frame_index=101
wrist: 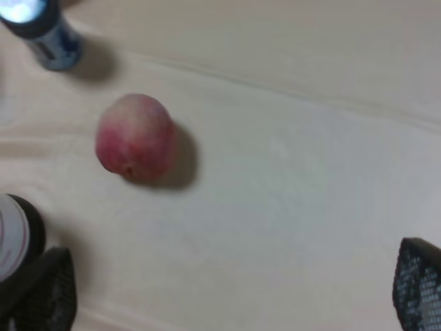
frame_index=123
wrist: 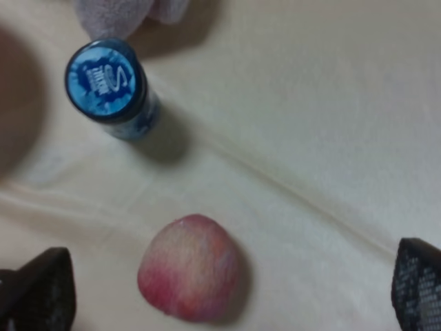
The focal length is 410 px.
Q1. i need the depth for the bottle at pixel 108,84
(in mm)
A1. 252 millimeters.

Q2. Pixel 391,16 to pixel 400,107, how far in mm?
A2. 78 millimeters.

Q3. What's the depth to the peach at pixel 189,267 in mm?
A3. 264 millimeters.

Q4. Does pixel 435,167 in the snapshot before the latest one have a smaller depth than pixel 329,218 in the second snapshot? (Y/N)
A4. N.

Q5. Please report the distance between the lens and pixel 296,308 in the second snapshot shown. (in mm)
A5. 328 millimeters.

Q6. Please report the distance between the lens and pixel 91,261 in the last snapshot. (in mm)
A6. 324 millimeters.

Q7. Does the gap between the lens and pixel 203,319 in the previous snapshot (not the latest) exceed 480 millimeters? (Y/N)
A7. N.

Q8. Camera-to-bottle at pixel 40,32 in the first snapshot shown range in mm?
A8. 343 millimeters.

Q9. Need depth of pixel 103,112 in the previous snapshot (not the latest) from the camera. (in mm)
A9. 403 millimeters.

